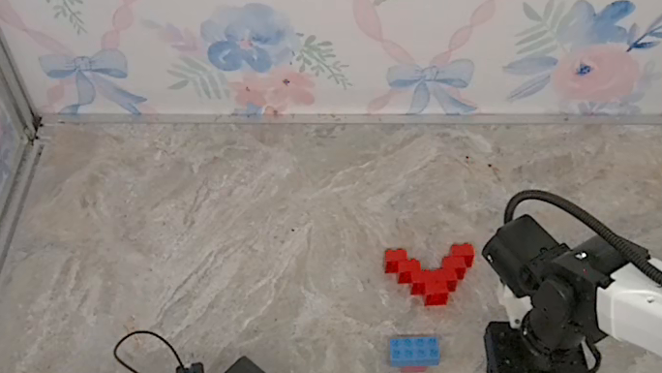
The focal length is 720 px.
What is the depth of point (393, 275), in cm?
103.4
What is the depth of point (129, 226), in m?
1.098
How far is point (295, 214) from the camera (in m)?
1.111
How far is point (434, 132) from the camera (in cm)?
122.0
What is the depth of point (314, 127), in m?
1.226
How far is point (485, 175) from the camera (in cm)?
116.2
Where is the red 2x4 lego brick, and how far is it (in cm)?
(425, 280), 100.9 cm
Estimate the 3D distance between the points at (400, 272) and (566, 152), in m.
0.390
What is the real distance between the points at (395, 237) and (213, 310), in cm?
28.8
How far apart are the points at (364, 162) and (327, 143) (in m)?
0.072
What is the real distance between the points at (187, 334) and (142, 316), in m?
0.072
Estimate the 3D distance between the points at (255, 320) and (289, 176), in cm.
26.3
